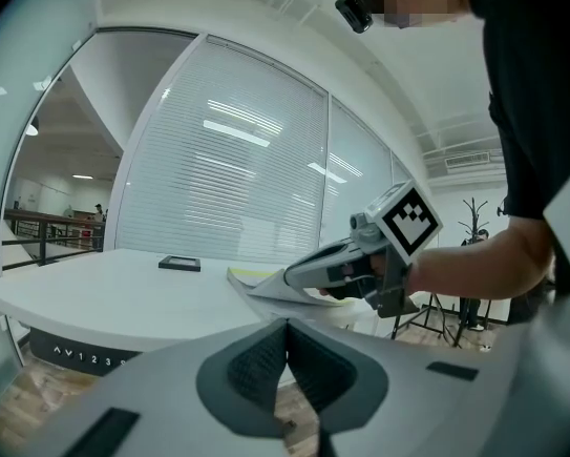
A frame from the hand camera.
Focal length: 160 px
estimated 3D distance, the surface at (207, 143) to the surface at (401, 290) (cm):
89.6
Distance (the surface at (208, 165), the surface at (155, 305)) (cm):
70.2
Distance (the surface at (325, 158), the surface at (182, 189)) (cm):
93.4
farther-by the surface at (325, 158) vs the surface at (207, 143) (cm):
38.7
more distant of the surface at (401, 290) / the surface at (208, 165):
surface at (208, 165)
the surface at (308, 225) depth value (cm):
97.9
